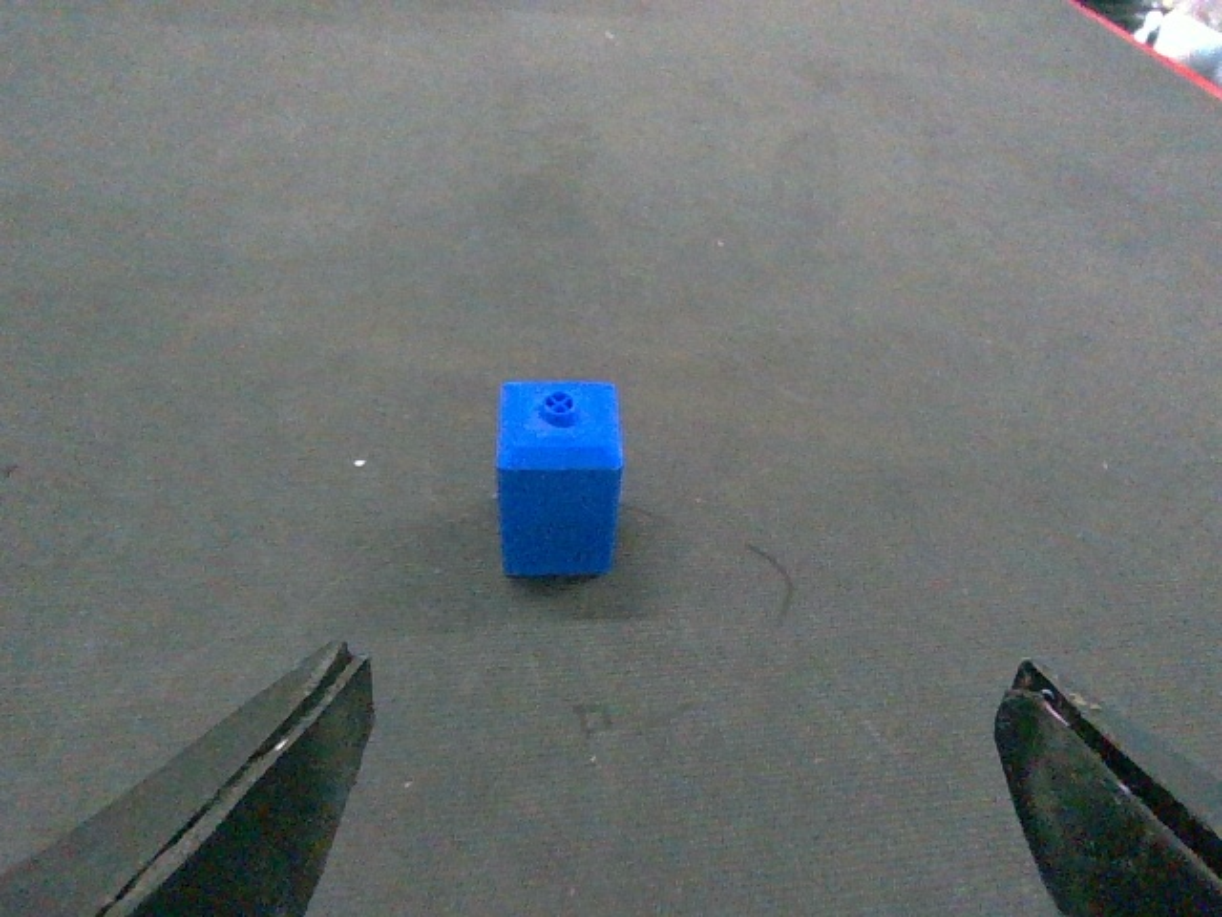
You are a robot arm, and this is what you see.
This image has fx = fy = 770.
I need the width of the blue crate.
Roughly 4 cm.
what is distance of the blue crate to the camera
Roughly 27 cm.
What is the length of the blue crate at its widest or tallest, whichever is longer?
Roughly 8 cm.
